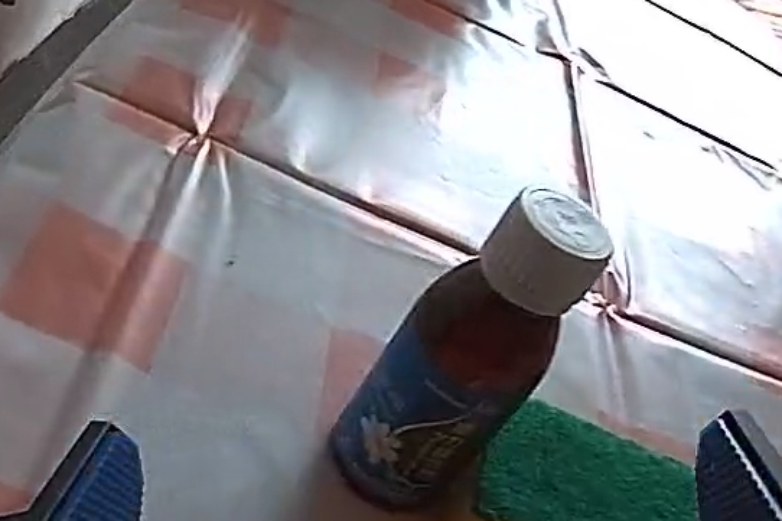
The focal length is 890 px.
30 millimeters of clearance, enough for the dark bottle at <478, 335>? nope
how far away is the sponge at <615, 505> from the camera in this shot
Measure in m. roughly 0.277 meters
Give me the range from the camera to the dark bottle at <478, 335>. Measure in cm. roughly 23.6 centimeters
